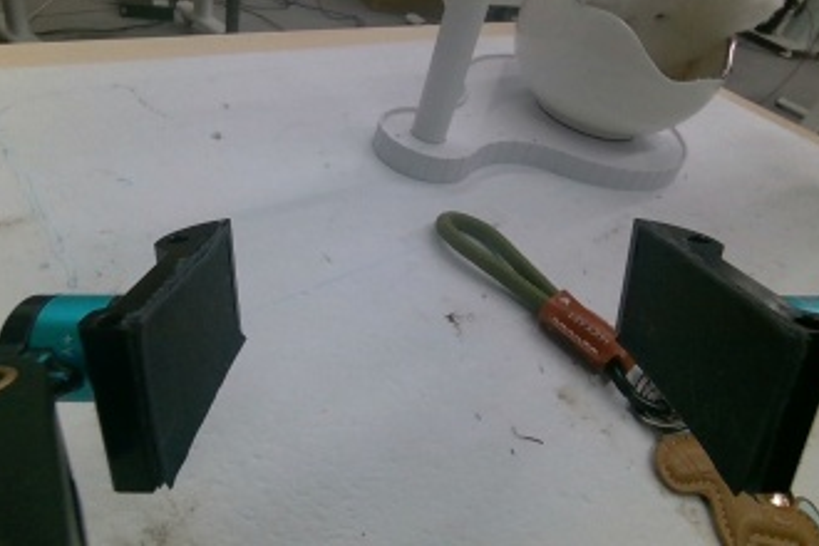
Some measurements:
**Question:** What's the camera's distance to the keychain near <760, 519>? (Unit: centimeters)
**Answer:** Roughly 17.2 centimeters.

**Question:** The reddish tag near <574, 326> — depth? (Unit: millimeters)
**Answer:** The depth is 213 millimeters.

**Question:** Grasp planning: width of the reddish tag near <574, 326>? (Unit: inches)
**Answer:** roughly 0.7 inches

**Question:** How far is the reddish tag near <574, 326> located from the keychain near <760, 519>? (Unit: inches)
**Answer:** Best guess: 3.3 inches.

